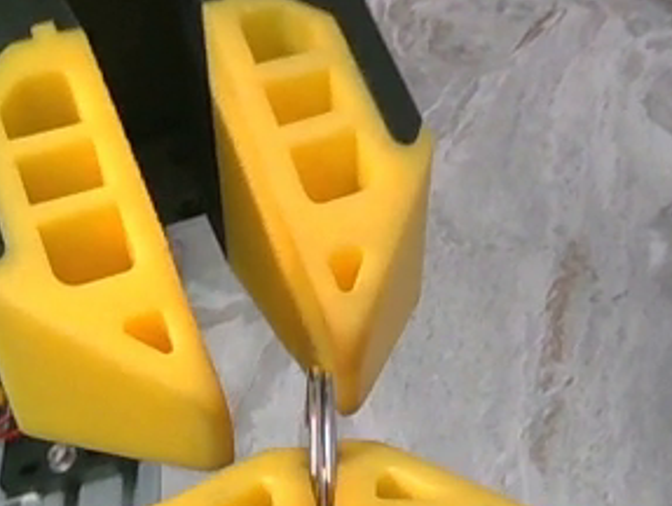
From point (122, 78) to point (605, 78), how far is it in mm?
425

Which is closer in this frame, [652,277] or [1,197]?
[1,197]

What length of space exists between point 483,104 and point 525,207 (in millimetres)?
95

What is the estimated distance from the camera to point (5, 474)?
45.2cm

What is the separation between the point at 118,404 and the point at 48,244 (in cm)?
2.2

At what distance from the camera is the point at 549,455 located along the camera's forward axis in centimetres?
38.6

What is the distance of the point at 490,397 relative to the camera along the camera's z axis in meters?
0.41

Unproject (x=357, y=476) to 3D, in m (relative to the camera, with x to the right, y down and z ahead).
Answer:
(0.002, 0.020, 0.086)

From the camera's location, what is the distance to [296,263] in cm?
12.2

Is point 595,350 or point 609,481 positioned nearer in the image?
point 609,481

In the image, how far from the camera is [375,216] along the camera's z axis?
12.5 cm

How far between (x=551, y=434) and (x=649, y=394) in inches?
1.73

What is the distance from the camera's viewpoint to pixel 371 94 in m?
0.13

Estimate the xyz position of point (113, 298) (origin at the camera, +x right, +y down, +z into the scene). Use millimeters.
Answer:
(-28, 5, 114)

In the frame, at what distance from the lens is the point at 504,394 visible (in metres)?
0.41

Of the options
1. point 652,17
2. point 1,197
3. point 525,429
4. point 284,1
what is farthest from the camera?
point 652,17

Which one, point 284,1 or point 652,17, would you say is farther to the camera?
point 652,17

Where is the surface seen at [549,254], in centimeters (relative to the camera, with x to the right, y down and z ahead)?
(10.5, 0.0, 45.8)

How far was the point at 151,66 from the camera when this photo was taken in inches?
6.55

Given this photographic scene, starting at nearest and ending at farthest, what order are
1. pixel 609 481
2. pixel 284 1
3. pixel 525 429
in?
pixel 284 1 < pixel 609 481 < pixel 525 429

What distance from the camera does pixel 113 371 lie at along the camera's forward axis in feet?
0.37

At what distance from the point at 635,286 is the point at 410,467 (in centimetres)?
36.6

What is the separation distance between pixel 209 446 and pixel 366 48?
0.208ft
